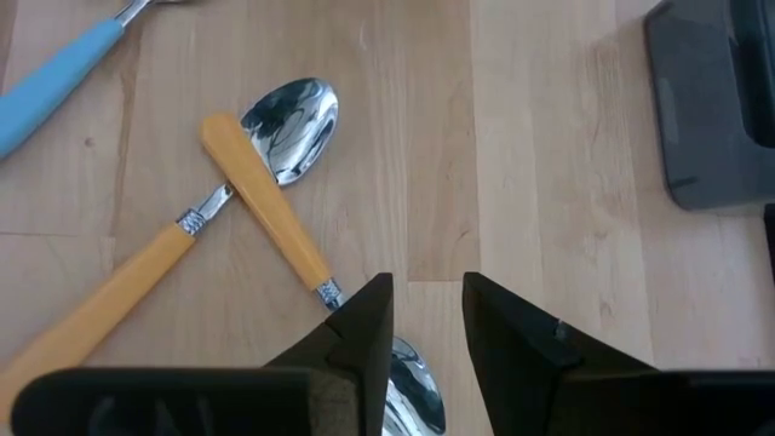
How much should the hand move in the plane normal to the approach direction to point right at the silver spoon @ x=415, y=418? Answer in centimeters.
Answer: right by 0.1; down by 9.3
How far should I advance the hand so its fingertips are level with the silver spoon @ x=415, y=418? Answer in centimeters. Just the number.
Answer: 4.1
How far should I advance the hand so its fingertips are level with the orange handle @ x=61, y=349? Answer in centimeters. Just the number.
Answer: 3.2
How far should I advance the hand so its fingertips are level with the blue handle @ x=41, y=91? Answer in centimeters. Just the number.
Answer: 7.6
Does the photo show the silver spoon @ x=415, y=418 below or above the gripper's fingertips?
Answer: below
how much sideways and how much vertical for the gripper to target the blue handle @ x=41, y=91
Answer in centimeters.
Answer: left by 15.7; up by 4.9
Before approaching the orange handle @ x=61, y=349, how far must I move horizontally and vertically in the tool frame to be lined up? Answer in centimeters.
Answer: left by 14.3; down by 4.8
